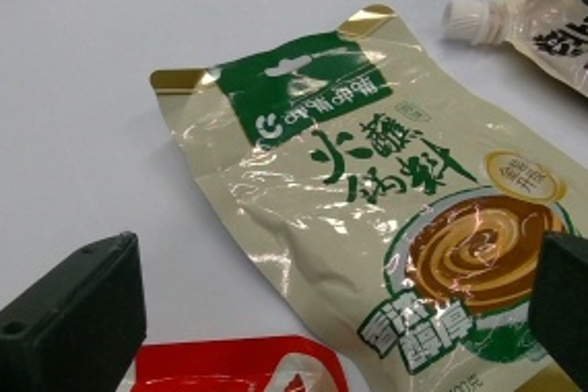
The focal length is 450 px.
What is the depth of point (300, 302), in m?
0.149
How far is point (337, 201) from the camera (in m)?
0.162
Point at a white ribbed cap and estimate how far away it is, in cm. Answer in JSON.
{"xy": [467, 13], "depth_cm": 21.2}
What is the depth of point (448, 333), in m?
0.125
